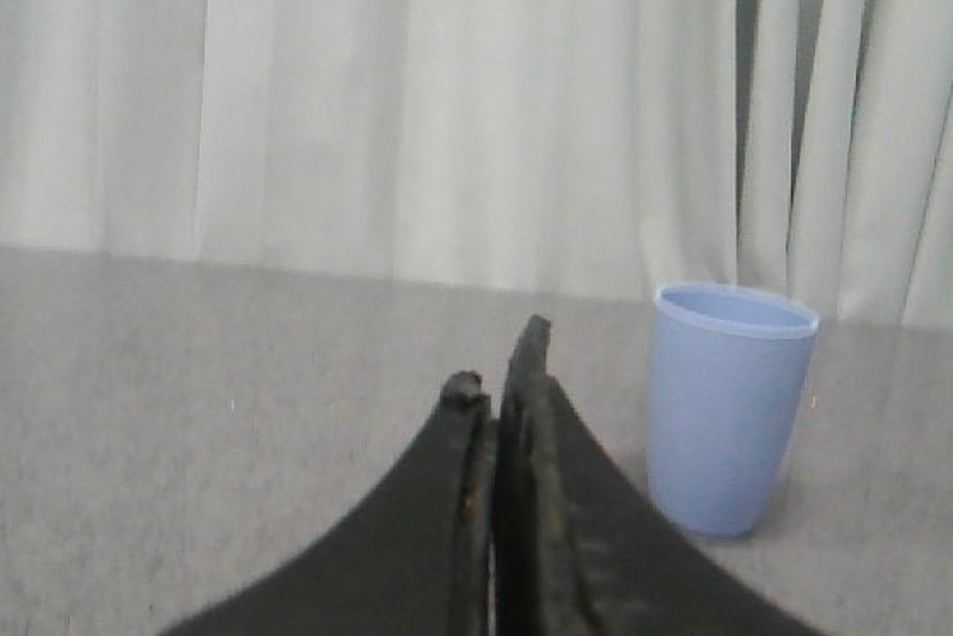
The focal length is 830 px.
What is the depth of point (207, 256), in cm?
79.3
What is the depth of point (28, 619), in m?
0.297
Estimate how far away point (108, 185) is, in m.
0.772
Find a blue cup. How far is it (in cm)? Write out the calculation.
Pixel: (732, 345)
Endpoints: (651, 392), (790, 427)
Size in the image = √((790 - 651)² + (427 - 392)²) = 143 px
Real size ≈ 6.6 cm
Depth = focal length · real size / size in the image = 830 · 6.6 / 143 = 38.3 cm
